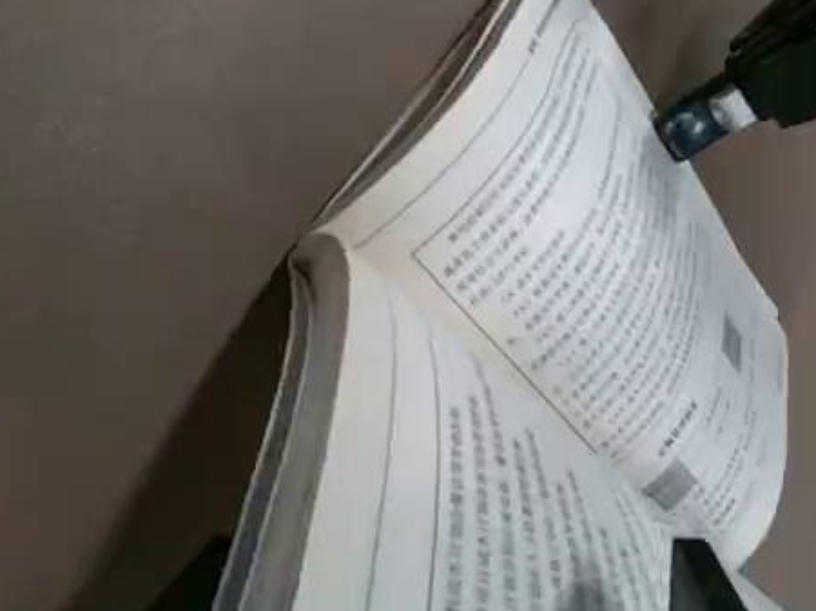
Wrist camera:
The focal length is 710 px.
If I want the fingers aimed exactly at the book, how do I shift them without going forward?
=> I'd say 1.5cm right and 1.9cm up.
How much distance separates the camera from the book?
=> That's 22.6cm.
